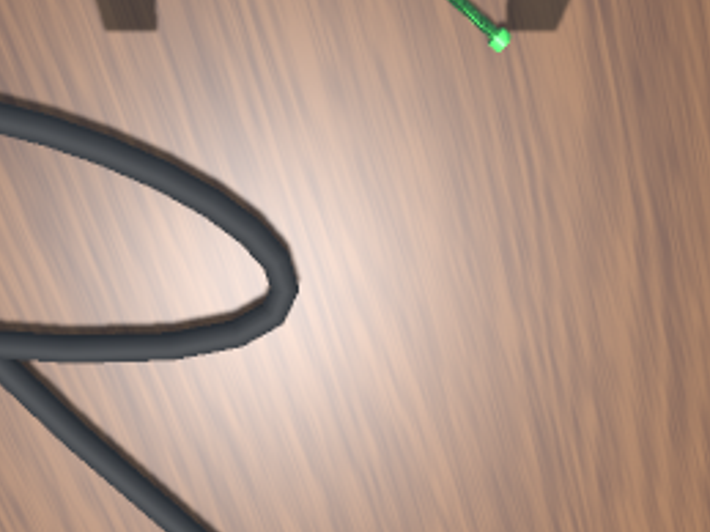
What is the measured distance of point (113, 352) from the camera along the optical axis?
0.763ft

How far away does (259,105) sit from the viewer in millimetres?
224

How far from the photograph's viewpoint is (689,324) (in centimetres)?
24.6

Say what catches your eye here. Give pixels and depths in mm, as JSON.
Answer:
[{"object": "bolt", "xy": [461, 6], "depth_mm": 217}]

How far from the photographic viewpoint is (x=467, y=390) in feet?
0.81

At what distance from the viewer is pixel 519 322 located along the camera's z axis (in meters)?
0.24
